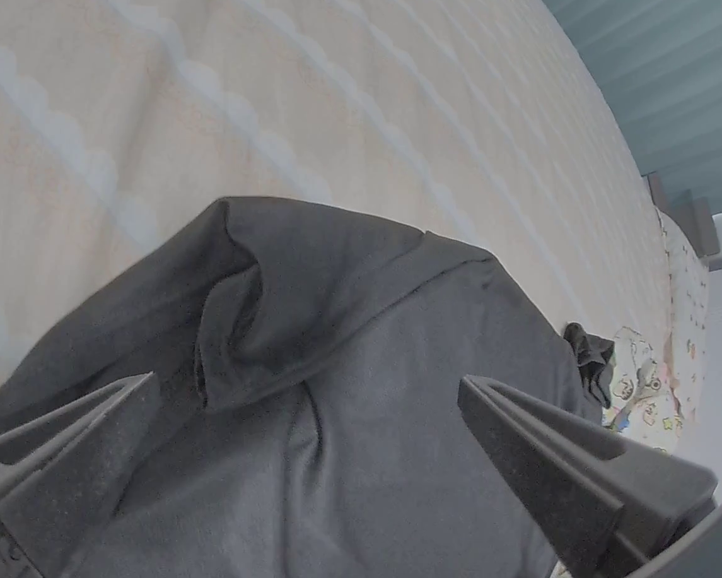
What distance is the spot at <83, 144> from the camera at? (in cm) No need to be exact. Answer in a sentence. The distance between the lens and the spot at <83, 144> is 10 centimetres.
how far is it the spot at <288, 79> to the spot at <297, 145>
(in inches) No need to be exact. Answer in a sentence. The spot at <297, 145> lies at a distance from the spot at <288, 79> of about 2 inches.
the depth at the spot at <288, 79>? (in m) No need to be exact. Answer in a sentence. The estimated depth of the spot at <288, 79> from the camera is 0.16 metres.
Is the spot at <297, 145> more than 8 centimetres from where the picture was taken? Yes
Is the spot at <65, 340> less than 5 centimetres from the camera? No
